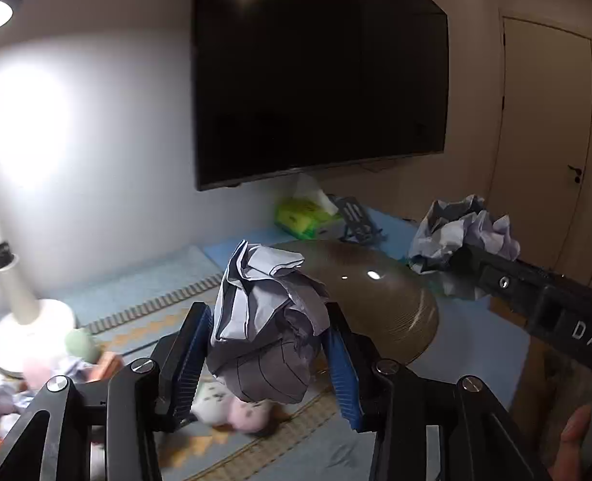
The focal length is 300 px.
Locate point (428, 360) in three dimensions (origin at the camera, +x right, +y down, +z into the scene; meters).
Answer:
(0.179, 0.159, 0.344)

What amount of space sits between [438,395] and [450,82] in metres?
1.350

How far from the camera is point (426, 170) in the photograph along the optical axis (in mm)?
1129

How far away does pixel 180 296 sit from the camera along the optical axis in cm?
42.8

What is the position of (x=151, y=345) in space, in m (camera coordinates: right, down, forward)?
(-0.183, 0.139, 0.334)

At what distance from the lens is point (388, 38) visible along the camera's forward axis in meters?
0.554

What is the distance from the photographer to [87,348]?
276mm

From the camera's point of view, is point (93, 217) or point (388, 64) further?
point (388, 64)

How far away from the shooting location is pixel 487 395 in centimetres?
6.5

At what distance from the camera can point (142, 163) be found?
1.373ft

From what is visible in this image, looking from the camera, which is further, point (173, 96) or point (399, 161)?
point (399, 161)

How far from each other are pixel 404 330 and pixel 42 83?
1.892 ft

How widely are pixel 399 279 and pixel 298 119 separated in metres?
0.301

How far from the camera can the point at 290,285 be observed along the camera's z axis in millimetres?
113

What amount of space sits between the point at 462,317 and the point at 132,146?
0.597m

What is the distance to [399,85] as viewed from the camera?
0.643 meters

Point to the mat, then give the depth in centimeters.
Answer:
(314, 456), 23.1 centimeters

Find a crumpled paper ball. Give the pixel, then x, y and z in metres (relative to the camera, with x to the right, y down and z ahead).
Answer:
[266,322], at (-0.010, 0.029, 0.103)

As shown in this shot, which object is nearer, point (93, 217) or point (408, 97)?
point (93, 217)
